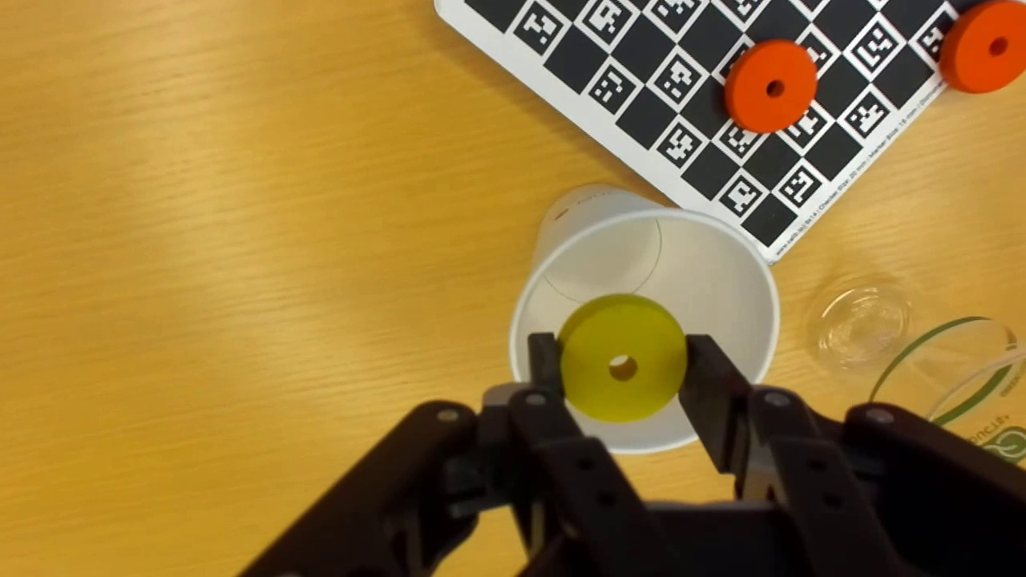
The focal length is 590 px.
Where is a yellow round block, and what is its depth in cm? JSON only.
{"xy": [621, 335], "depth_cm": 16.2}
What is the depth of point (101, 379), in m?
0.324
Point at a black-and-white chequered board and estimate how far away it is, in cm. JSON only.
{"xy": [625, 61], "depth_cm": 24.8}
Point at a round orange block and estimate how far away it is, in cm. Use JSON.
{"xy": [771, 78], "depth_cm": 24.4}
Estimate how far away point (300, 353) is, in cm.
31.8
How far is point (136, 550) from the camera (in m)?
0.370
